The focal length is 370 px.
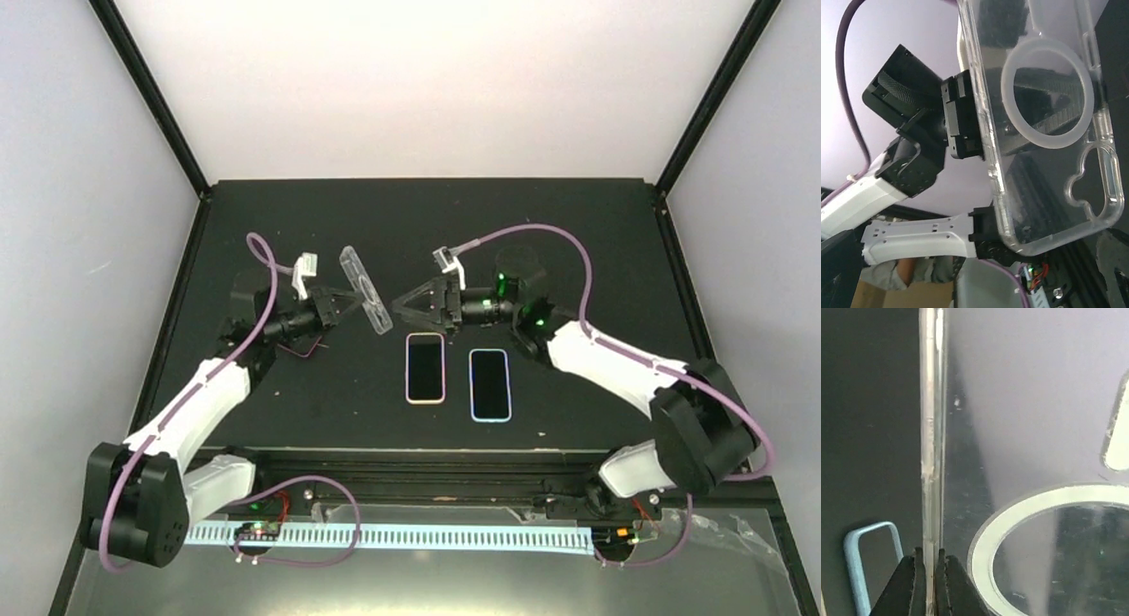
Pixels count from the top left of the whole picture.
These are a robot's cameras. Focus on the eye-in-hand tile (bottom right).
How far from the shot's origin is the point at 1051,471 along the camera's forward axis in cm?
8.5

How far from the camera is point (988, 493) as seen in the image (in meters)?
0.08

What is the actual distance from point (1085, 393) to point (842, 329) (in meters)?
0.41

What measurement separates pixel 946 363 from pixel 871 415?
1.281ft

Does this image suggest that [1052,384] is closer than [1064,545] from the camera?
Yes

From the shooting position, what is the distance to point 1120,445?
85 mm

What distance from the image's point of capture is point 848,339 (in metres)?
0.43

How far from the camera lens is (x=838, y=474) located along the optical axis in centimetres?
36.0

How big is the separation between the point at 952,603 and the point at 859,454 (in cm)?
35.6

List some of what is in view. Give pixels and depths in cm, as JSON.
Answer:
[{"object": "case", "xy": [1050, 386], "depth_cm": 7.5}]

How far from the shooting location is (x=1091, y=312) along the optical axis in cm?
7.1

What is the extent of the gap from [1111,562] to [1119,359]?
0.06 metres

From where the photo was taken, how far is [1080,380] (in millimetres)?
76

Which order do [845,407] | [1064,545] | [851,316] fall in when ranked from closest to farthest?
[1064,545] < [845,407] < [851,316]

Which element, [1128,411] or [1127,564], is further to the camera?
[1127,564]

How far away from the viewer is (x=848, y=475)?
0.37 m

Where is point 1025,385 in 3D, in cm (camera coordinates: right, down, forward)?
(1.0, -1.5, 7.4)

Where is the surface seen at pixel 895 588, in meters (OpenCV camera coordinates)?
(-0.015, 0.024, 0.072)
